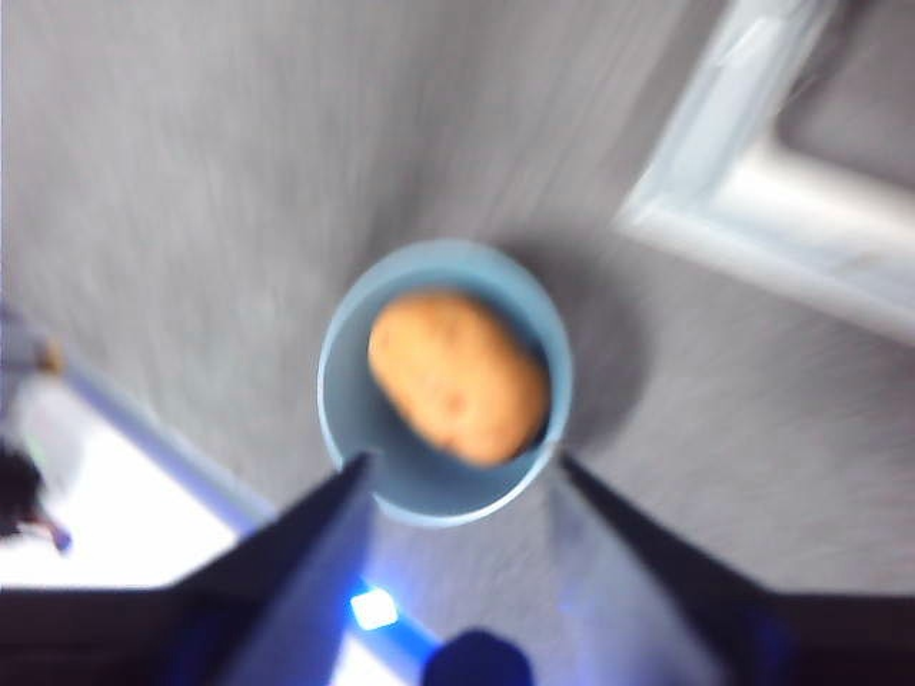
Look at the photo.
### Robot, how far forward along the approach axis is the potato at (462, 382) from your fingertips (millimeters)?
130

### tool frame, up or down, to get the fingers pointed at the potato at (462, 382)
down

